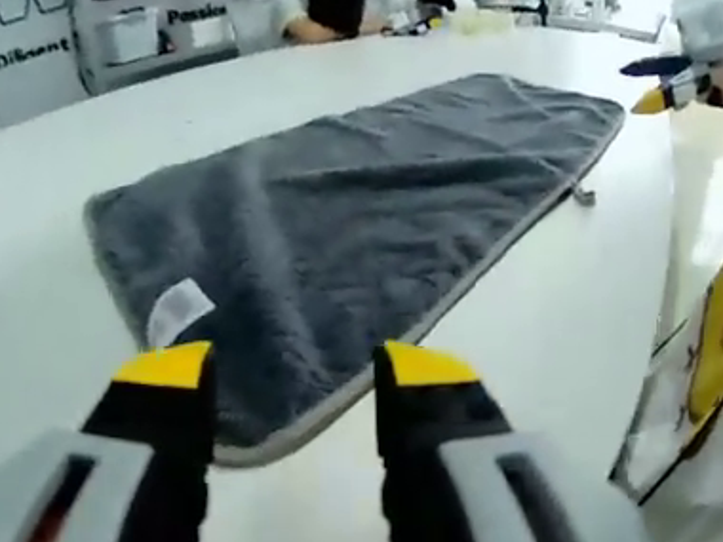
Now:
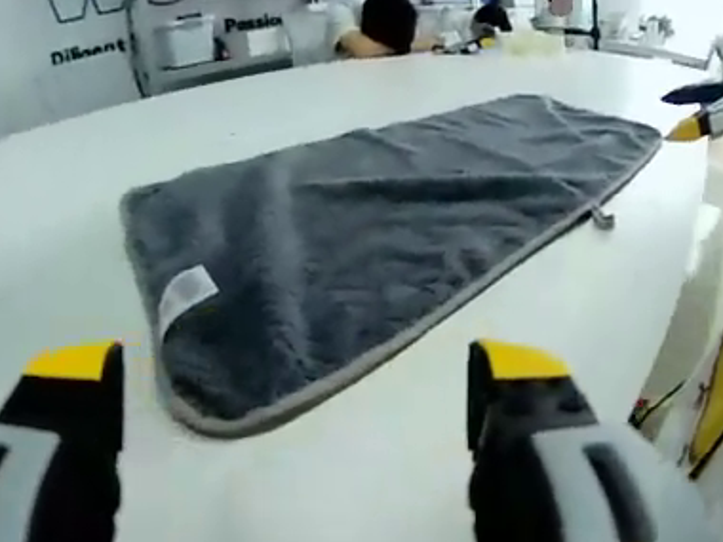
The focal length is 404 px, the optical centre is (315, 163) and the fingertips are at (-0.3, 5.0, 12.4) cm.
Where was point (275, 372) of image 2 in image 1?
[289, 389]
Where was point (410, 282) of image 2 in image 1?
[407, 274]
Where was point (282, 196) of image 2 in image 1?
[256, 193]
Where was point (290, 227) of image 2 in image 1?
[270, 225]
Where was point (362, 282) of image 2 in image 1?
[356, 279]
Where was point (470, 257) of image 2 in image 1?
[463, 244]
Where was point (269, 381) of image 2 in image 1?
[284, 399]
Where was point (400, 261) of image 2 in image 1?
[393, 253]
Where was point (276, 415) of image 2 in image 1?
[299, 435]
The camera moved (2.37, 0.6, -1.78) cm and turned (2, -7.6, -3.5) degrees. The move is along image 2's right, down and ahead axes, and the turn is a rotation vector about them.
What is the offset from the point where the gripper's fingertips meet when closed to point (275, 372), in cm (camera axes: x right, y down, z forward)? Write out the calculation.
In image 1: (289, 389)
Lens distortion: noticeable, but triangulation still works here
Without the rotation = (289, 389) rotated by (-2, 7.6, 3.5) degrees = (328, 407)
Shift in x = 328 - 275 = 53 px
Pixels from centre = 328 - 315 = 13 px
Depth = (focal length * move right - pixels from centre * move ahead) / shift = (404 * 2.37 - 13 * (-1.78)) / 53 = (957.48 - (-23.14)) / 53 = 980.62 / 53 = 18.5 cm
Right of the camera ~ -2.0 cm
Down from the camera ~ 10.7 cm
From the fingertips = (right, down, depth) - fingertips = (-2.0, 10.7, 18.5) - (-0.3, 5.0, 12.4) = (-1.7, 5.7, 6.1) cm
Between the fingers? no
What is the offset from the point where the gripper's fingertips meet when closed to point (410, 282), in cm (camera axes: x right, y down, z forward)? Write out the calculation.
In image 1: (407, 274)
Lens distortion: small
Without the rotation = (407, 274) rotated by (-2, 7.6, 3.5) degrees = (459, 301)
Shift in x = 459 - 410 = 49 px
Pixels from centre = 459 - 315 = 144 px
Depth = (focal length * move right - pixels from centre * move ahead) / shift = (404 * 2.37 - 144 * (-1.78)) / 49 = (957.48 - (-256.32)) / 49 = 1213.8 / 49 = 24.8 cm
Right of the camera ~ 6.1 cm
Down from the camera ~ 7.7 cm
From the fingertips = (right, down, depth) - fingertips = (6.1, 7.7, 24.8) - (-0.3, 5.0, 12.4) = (6.4, 2.7, 12.4) cm
Between the fingers? no
